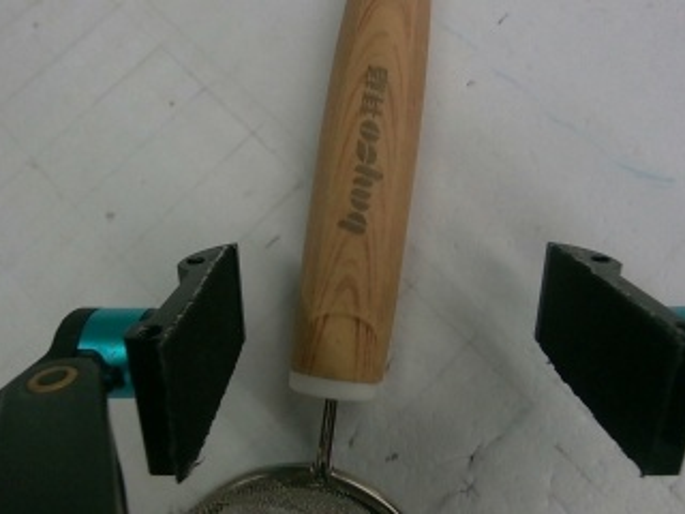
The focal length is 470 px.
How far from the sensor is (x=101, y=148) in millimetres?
127

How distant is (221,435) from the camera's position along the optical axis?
113 mm

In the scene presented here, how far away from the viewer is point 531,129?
0.12 m

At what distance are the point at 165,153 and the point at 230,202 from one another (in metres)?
0.02

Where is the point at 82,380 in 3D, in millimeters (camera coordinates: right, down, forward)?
(-35, 16, 61)

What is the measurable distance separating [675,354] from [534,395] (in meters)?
0.05

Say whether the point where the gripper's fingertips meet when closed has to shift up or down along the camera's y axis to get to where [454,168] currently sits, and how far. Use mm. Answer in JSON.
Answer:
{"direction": "up", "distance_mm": 29}

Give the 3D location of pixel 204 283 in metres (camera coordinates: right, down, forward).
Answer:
(-0.023, 0.004, 0.077)

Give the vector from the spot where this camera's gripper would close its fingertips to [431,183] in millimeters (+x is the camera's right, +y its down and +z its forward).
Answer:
(14, -26, 9)

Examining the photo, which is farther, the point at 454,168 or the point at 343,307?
the point at 454,168

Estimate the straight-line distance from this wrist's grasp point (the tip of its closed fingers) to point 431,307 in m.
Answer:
0.01

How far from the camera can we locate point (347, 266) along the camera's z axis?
0.10m

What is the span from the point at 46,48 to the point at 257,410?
0.393 ft

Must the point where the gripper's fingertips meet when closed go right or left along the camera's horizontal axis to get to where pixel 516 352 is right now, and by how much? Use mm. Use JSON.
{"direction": "right", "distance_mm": 33}

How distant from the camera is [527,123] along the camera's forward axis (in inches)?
4.82

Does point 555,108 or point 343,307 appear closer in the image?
point 343,307

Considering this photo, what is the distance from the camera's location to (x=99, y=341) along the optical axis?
0.239ft

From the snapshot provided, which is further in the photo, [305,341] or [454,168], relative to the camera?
[454,168]

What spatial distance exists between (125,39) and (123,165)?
39mm

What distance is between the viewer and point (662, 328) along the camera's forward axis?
0.06 meters

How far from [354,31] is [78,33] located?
8.4 centimetres

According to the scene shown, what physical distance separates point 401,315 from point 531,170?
0.05m

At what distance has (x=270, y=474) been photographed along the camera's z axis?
10.7 cm

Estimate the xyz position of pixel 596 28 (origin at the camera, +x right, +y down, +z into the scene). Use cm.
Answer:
(6.9, -6.2, 12.6)

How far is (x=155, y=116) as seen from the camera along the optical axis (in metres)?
0.13
